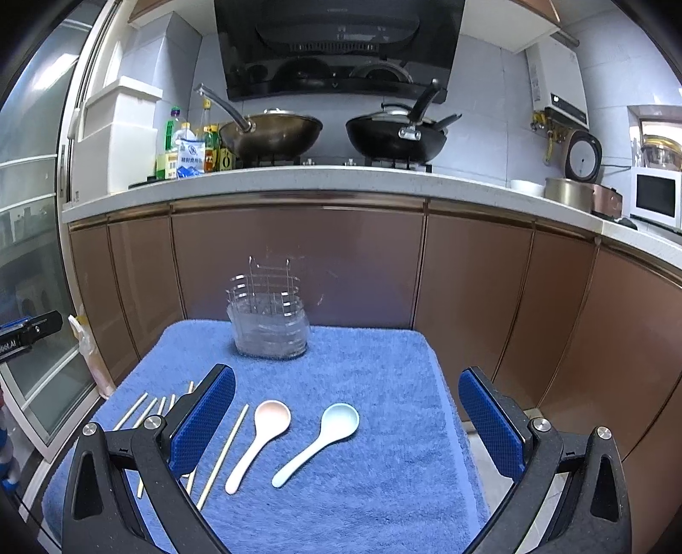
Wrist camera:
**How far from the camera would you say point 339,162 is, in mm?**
roughly 967 millimeters

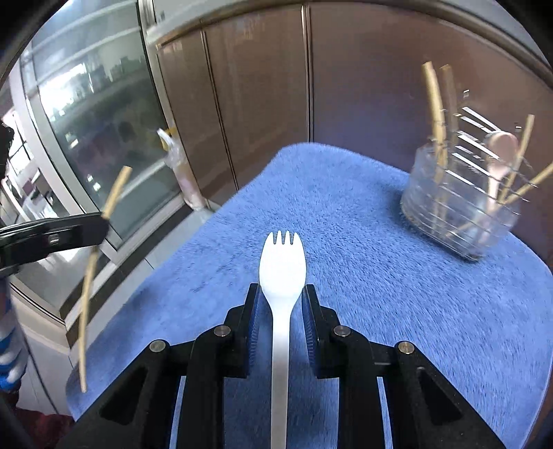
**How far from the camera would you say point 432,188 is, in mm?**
roughly 181 millimeters

